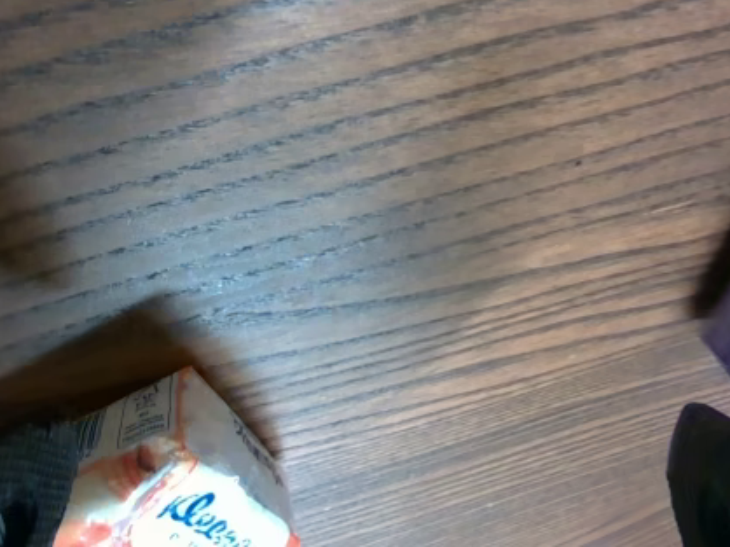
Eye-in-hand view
Tell me whether the packet near x=179, y=486 is left or right of the end effector. Left.
Tell me the along-axis distance from the gripper's tips to the packet near x=179, y=486. 0.6cm.
